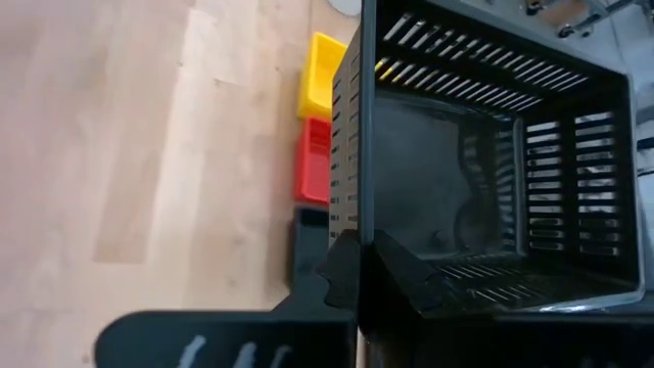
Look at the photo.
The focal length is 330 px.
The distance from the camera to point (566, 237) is 201 millimeters.
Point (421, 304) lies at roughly 61 millimeters from the camera.
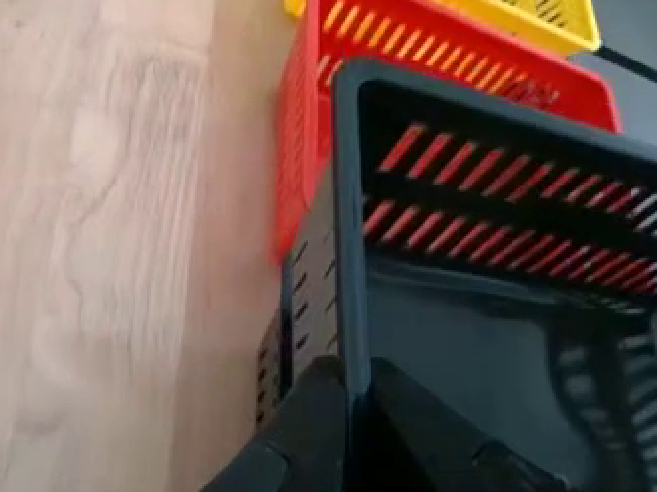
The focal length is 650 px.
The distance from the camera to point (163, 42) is 261 millimeters.
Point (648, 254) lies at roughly 184 millimeters from the camera.
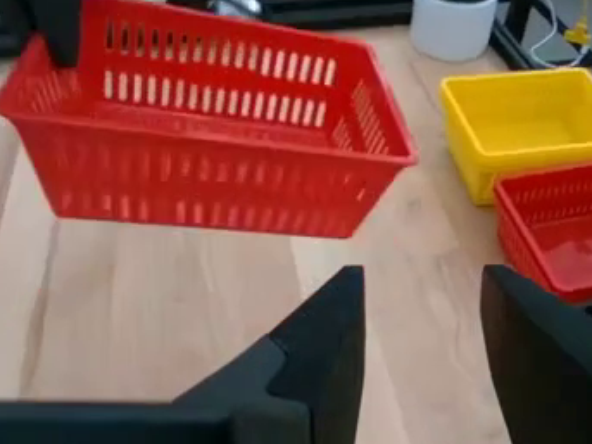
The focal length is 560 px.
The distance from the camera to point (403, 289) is 433 millimeters.
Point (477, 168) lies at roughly 449 millimeters from the camera.
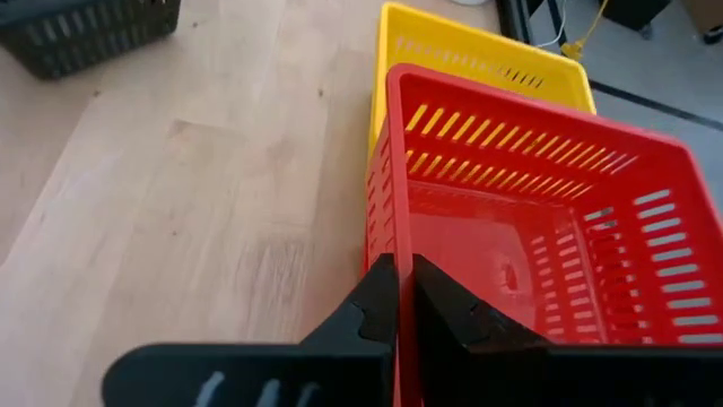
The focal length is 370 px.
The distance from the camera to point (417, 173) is 181 millimeters.
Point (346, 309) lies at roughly 71 millimeters from the camera.
